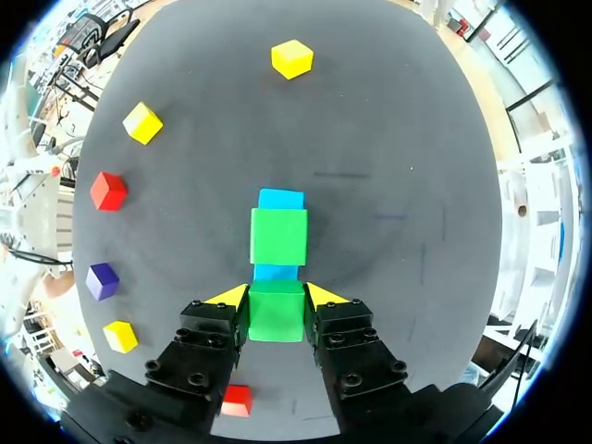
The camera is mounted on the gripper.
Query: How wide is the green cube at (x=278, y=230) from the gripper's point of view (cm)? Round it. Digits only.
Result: 3
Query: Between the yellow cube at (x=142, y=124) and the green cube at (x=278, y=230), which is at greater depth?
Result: yellow cube
